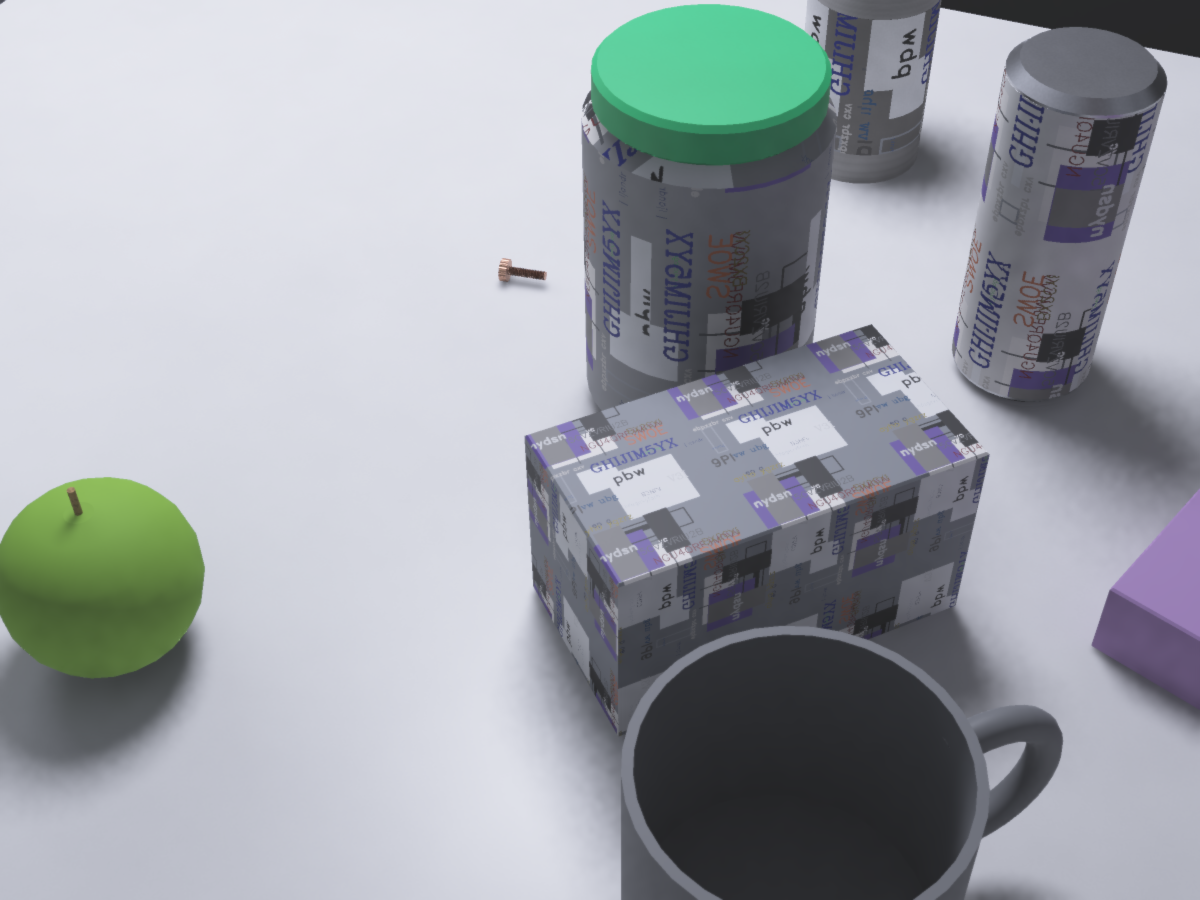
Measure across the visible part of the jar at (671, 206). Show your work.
Actual span ≈ 8.2 cm
Edge pixels: (583, 208), (827, 203)
Apparent span = √((827 - 583)² + (208 - 203)²) = 244 px
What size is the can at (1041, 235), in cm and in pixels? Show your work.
Actual span ≈ 13.9 cm
Edge pixels: (998, 396), (1098, 29)
Apparent span = √((1098 - 998)² + (396 - 29)²) = 380 px
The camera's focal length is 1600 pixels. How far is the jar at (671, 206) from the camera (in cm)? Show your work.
Distance from the camera = focal length · actual span / apparent span = 1600 · 8.2 / 244 = 53.8 cm
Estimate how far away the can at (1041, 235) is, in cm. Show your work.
Distance from the camera = focal length · actual span / apparent span = 1600 · 13.9 / 380 = 58.5 cm
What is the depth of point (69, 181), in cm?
72.3
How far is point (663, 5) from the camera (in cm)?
83.0
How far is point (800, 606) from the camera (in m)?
0.500
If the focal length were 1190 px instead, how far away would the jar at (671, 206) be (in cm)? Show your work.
Distance from the camera = focal length · actual span / apparent span = 1190 · 8.2 / 244 = 40.0 cm
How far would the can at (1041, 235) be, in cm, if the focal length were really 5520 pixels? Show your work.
Distance from the camera = focal length · actual span / apparent span = 5520 · 13.9 / 380 = 201.9 cm
